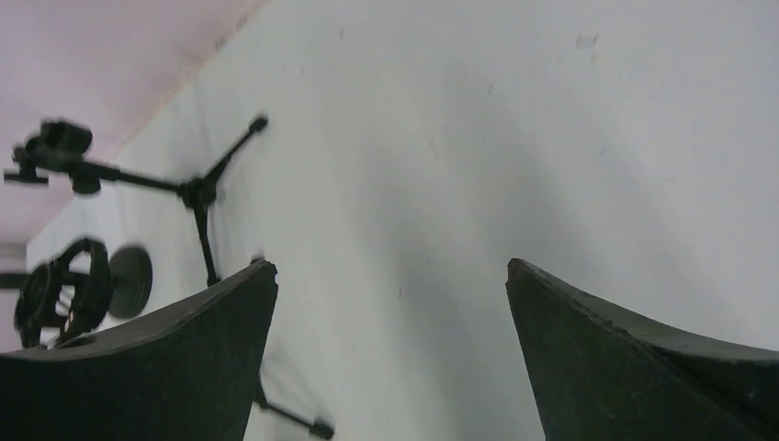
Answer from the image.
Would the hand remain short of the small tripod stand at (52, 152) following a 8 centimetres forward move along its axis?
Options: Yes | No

Yes

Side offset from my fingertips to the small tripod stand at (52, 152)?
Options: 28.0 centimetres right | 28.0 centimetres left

28.0 centimetres left

